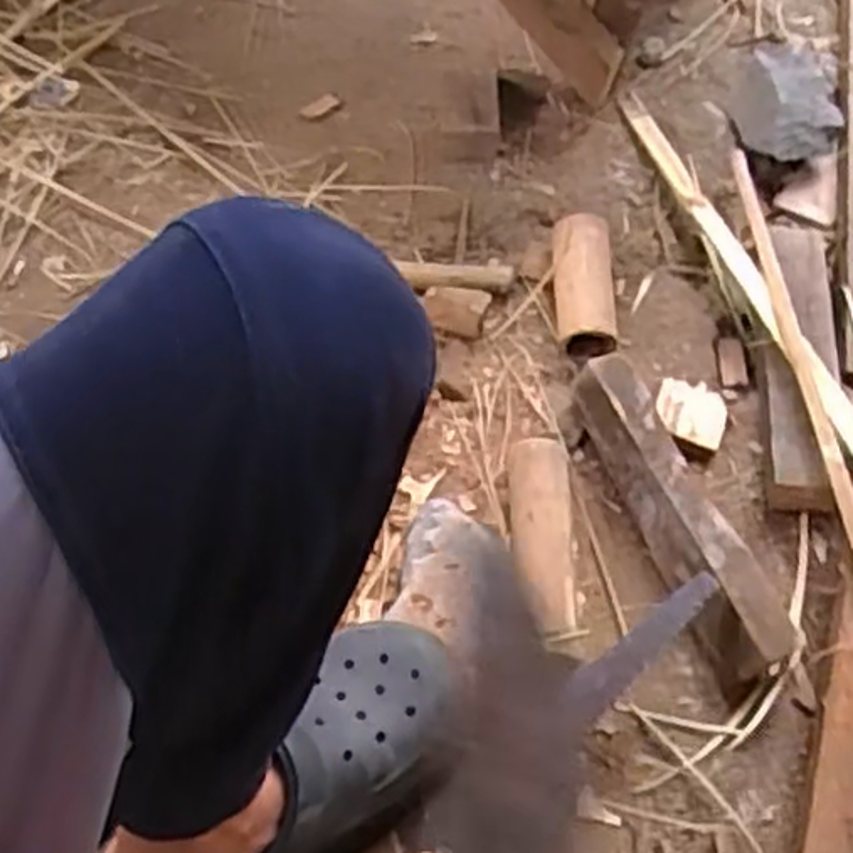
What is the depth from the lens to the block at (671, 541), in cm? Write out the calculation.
Edges: (594, 357), (767, 670)
Real size across the line of sight ≈ 29.0 cm
Size in pixels = √((767 - 594)² + (670 - 357)²) = 358 px
Focal length ≈ 1090 px
Depth = focal length · real size / size in pixels = 1090 · 29.0 / 358 = 88.3 cm
